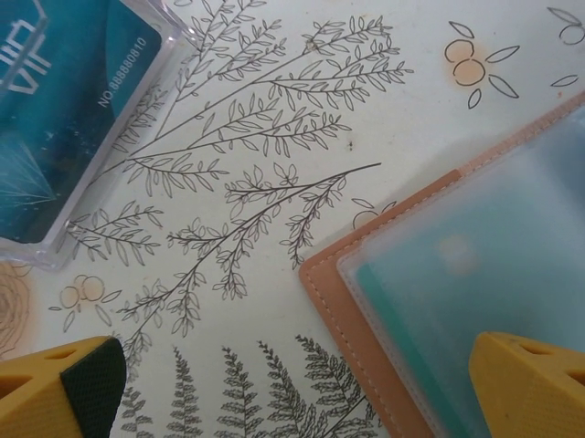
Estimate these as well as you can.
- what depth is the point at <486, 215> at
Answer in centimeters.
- About 9.9 centimeters
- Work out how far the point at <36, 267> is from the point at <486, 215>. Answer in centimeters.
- About 15.9 centimeters
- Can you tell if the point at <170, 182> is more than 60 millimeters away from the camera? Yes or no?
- Yes
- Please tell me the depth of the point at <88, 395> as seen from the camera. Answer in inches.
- About 3.1 inches
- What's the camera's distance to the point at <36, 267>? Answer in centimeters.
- About 13.8 centimeters
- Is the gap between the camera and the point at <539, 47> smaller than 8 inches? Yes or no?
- Yes
